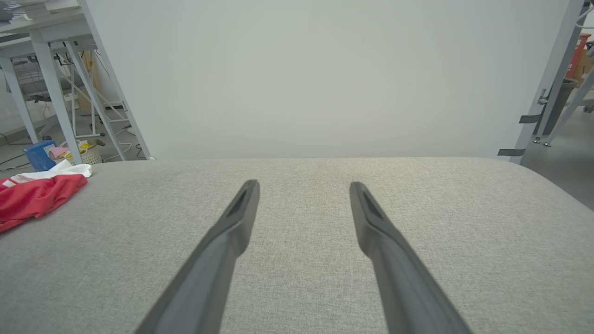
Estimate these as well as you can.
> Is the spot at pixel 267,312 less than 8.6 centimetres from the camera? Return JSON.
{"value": false}
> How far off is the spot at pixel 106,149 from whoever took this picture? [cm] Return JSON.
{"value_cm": 165.1}
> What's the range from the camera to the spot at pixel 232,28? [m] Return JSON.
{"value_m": 0.573}
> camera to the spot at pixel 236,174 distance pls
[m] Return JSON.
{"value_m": 0.433}
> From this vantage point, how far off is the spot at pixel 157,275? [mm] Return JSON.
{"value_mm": 250}
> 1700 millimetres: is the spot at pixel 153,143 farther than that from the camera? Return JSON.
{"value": false}
